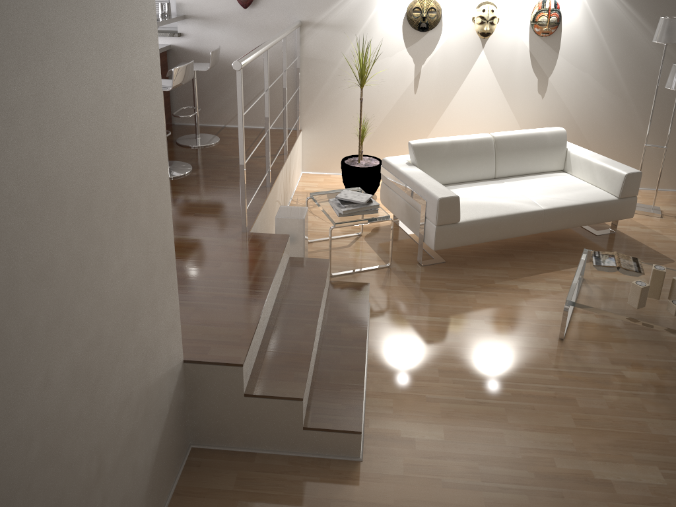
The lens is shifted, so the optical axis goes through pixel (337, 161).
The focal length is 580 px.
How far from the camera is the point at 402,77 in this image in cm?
545

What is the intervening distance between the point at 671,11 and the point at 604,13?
1.87ft

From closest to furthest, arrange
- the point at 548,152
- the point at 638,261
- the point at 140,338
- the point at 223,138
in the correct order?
the point at 140,338, the point at 638,261, the point at 548,152, the point at 223,138

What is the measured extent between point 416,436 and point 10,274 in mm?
2019

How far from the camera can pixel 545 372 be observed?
10.0 ft

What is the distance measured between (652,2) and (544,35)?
0.95 metres

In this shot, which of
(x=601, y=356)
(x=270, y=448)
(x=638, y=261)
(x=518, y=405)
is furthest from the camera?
(x=638, y=261)

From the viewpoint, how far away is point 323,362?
2862mm

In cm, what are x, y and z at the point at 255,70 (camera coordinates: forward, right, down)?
(554, -79, -86)

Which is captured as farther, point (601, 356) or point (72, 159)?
point (601, 356)

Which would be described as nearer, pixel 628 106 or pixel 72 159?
pixel 72 159

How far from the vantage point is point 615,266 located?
3.54 m

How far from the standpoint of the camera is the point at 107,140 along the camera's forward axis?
163cm

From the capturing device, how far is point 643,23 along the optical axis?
512 cm

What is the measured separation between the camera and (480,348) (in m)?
3.23

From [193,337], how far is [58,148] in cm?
141

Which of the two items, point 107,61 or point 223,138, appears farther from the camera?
point 223,138

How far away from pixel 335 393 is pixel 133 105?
5.36ft

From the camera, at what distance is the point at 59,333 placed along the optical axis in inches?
56.3

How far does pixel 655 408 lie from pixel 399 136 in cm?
331

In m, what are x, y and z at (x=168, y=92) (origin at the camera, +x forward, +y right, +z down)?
(5.56, -1.63, -0.66)

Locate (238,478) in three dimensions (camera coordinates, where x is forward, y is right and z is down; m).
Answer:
(2.39, -0.41, 1.31)

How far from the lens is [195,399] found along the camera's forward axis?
246 centimetres
